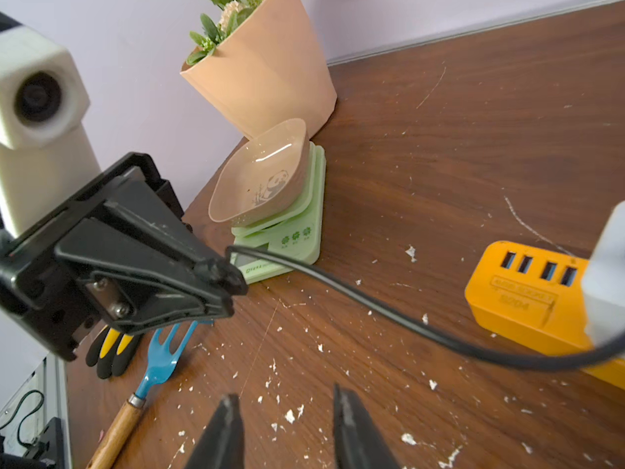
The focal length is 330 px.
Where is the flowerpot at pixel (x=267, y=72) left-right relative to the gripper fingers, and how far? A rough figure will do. Estimate: 22 millimetres left.
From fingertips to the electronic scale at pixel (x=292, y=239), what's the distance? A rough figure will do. approx 284 millimetres
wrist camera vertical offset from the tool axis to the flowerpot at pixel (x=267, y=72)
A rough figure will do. 57 millimetres up relative to the gripper axis.
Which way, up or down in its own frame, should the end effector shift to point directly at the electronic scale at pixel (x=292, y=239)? Shift down.
